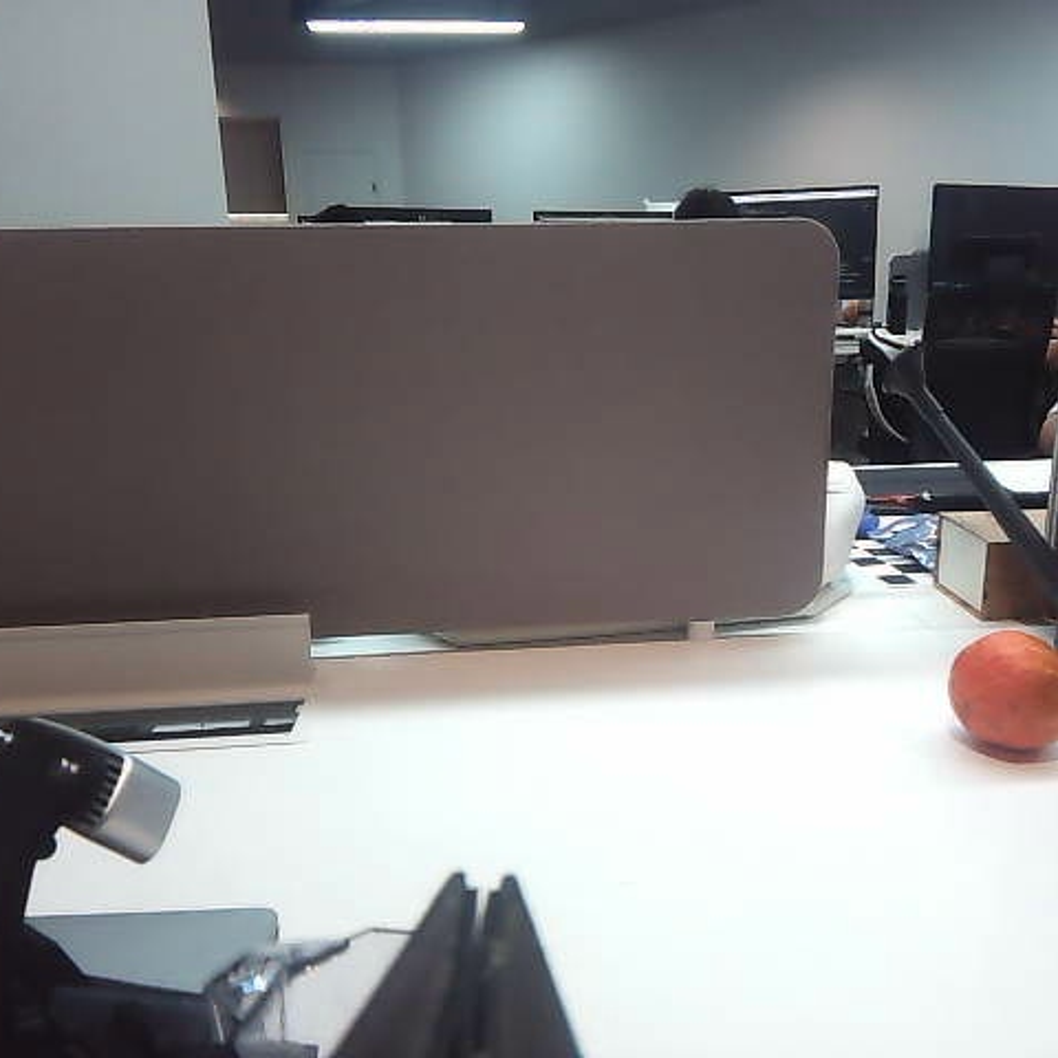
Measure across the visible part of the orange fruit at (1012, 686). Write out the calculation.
Physical size ≈ 7.4 cm
Edge pixels: (1012, 631), (1012, 748)
Size in pixels = 748 - 631 = 117 px
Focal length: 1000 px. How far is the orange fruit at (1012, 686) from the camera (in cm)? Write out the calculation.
Distance from the camera = focal length * physical size / size in pixels = 1000 * 7.4 / 117 = 63.2 cm
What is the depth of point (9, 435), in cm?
74.0
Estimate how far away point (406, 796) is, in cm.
60.5
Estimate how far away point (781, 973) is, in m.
0.451
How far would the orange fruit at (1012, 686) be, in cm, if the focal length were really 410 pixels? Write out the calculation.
Distance from the camera = focal length * physical size / size in pixels = 410 * 7.4 / 117 = 25.9 cm
